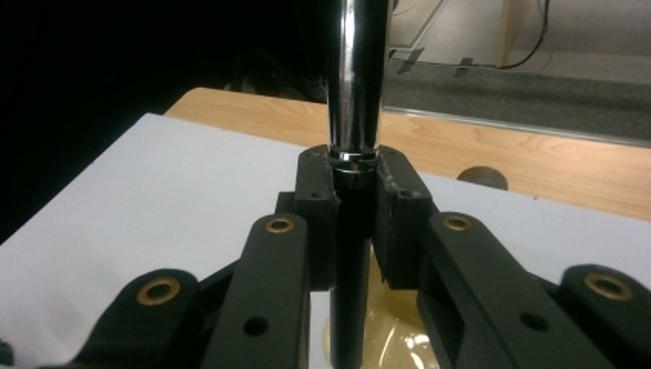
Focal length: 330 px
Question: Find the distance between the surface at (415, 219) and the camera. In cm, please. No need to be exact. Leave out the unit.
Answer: 8

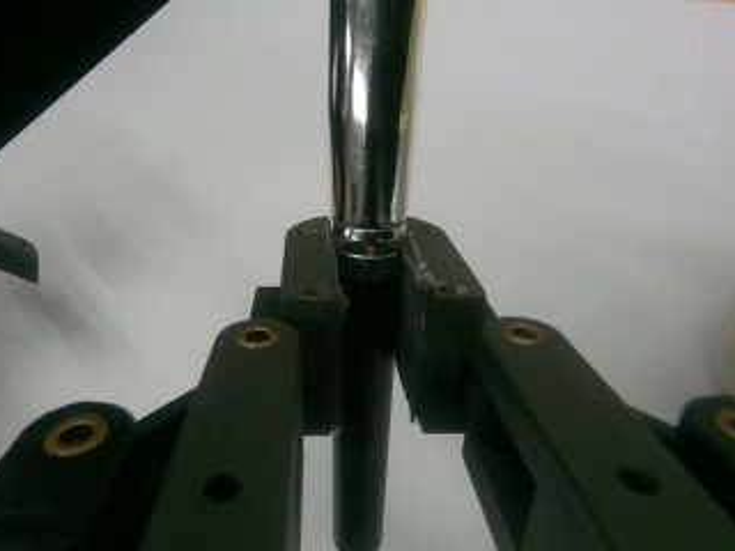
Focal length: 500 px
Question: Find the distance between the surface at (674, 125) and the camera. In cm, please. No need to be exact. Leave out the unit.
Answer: 24

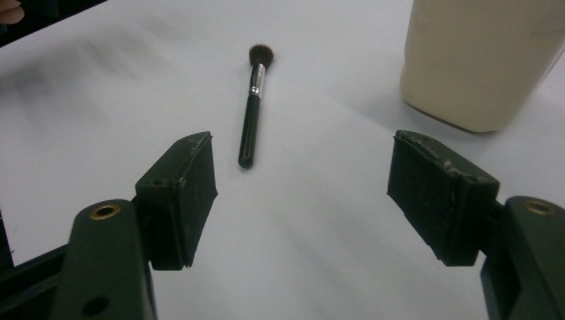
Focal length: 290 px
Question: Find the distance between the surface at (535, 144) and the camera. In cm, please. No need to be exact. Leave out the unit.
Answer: 19

